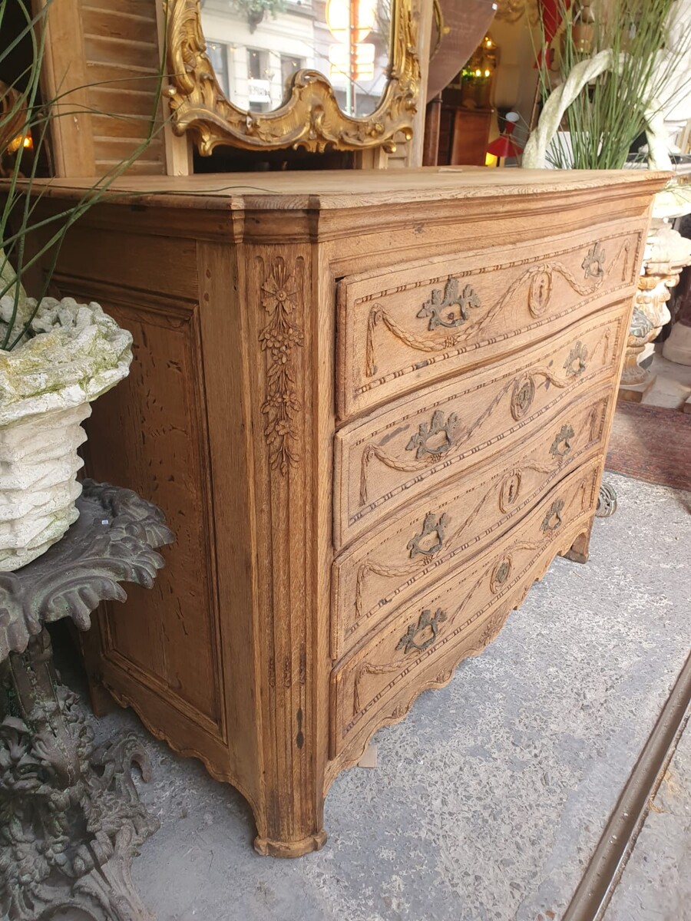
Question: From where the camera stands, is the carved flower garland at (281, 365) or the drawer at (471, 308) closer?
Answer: The carved flower garland

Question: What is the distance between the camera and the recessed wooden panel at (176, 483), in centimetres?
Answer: 182.3 centimetres

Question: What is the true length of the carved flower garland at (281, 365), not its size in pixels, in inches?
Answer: 12.7 inches

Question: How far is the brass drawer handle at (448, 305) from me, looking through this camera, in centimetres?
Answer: 181.8 centimetres

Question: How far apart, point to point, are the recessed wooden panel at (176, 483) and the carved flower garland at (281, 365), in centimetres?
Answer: 36.5 centimetres

